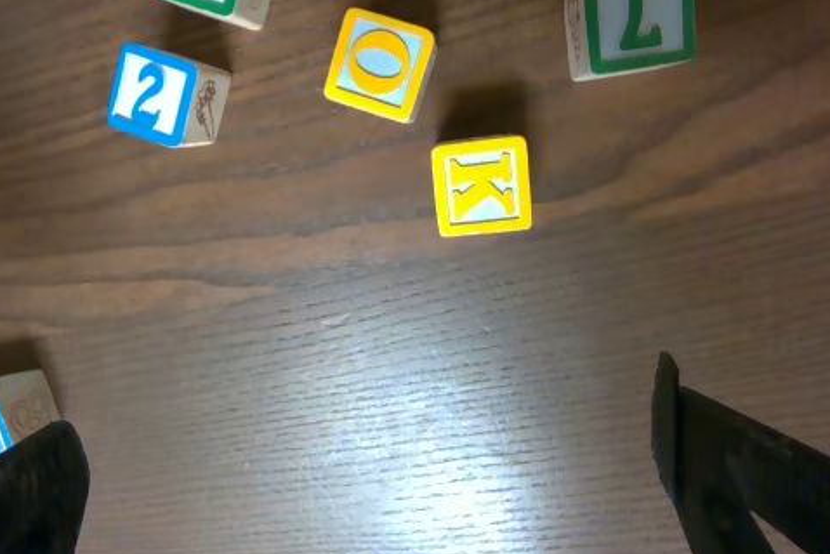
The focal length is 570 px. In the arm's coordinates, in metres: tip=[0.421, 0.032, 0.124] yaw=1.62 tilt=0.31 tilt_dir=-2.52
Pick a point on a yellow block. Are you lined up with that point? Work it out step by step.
Yellow block: at (379, 40)
Spot straight below the gripper: (412, 280)
Offset right in the image ≈ -0.010 m
Offset up in the image ≈ 0.085 m
Image right, in the arm's axes = (cos(yaw), sin(yaw)) = (cos(1.62), sin(1.62)) = (-0.049, 0.999)
Image up, in the arm's axes = (-sin(yaw), cos(yaw)) = (-0.999, -0.049)
Move = offset right * image right + offset up * image up = -0.010 * (-0.049, 0.999) + 0.085 * (-0.999, -0.049) = (-0.084, -0.014) m
Target = tip + move = (0.421, 0.032) + (-0.084, -0.014) = (0.337, 0.018) m
Distance to move = sqrt((-0.084)^2 + (-0.014)^2) = 0.085 m
Lined up (within 0.02 m)? 0.085 >= 0.02, so no
